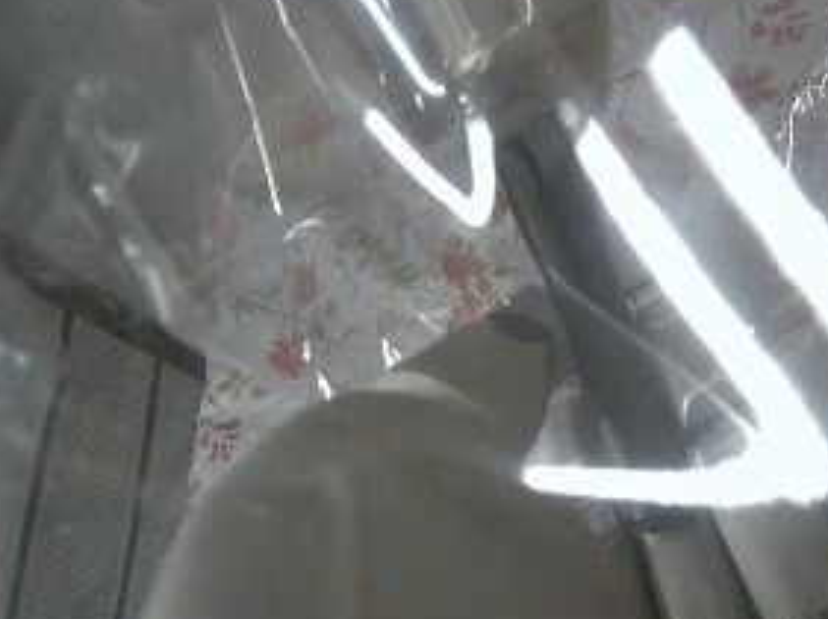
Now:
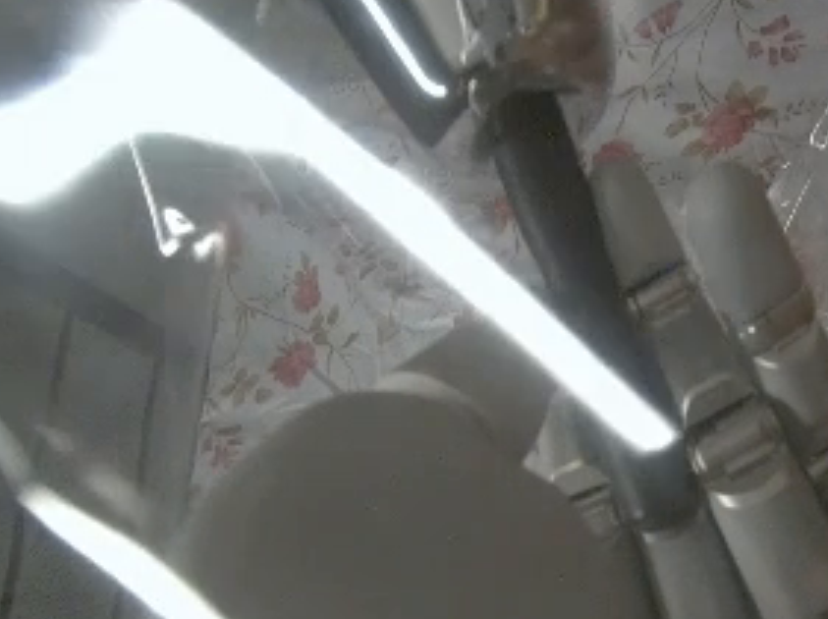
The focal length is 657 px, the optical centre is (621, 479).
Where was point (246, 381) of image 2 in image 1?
[243, 378]
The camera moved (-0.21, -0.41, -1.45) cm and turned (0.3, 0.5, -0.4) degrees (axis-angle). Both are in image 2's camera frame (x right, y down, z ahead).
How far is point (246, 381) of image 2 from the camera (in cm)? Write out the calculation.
In image 1: (243, 378)
Lens distortion: small, but non-square pixels can throw off triangulation
Depth ≈ 75.8 cm
